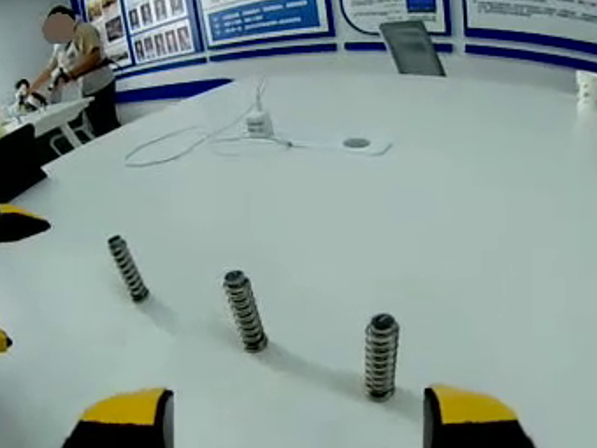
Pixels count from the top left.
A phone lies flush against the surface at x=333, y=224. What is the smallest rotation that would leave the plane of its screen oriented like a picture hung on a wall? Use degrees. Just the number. 90
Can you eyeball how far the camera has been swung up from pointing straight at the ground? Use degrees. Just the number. 59
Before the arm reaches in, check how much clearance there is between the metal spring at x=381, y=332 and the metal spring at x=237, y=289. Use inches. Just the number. 3
